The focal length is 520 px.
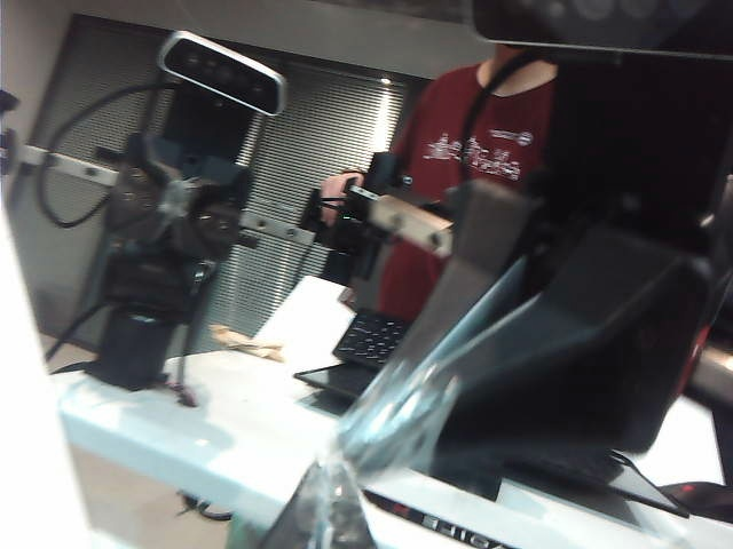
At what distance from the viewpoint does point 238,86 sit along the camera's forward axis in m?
0.329

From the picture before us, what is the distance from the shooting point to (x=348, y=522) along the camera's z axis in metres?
0.081

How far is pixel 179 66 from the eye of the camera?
0.325m

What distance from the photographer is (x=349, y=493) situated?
0.282ft
